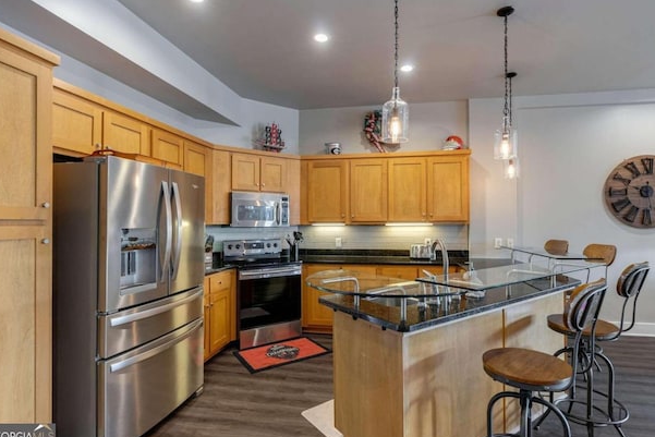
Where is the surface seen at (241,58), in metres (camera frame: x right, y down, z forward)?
(-0.83, -1.56, 3.35)

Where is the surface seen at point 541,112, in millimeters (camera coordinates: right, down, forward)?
(2817, -1394, 4466)

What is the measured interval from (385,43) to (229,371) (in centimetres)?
336

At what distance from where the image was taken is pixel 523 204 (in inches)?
177

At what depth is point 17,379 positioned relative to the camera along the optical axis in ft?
5.52

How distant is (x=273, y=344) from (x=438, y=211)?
101 inches

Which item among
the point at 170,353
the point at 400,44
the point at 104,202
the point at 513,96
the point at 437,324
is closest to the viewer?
the point at 437,324

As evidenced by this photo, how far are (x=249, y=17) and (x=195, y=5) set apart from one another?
0.39 metres

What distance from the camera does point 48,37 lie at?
2.32m

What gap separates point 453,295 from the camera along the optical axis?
1987mm

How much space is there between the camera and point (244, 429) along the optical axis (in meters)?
2.43

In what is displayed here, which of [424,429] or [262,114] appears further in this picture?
[262,114]

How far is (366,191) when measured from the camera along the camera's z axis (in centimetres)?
449

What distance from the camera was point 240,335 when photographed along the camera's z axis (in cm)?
382

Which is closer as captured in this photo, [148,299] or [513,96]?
[148,299]

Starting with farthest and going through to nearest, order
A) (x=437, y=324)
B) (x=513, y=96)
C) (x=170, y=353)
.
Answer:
(x=513, y=96), (x=170, y=353), (x=437, y=324)

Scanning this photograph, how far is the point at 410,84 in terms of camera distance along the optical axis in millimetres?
3999

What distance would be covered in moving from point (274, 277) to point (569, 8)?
3.62 meters

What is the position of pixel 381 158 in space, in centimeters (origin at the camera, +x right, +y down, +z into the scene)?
(71, -78, 444)

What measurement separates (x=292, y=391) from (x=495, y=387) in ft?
5.29

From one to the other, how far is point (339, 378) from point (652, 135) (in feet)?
16.3

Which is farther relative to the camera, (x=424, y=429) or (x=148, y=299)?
(x=148, y=299)

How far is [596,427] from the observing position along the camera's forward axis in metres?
2.37
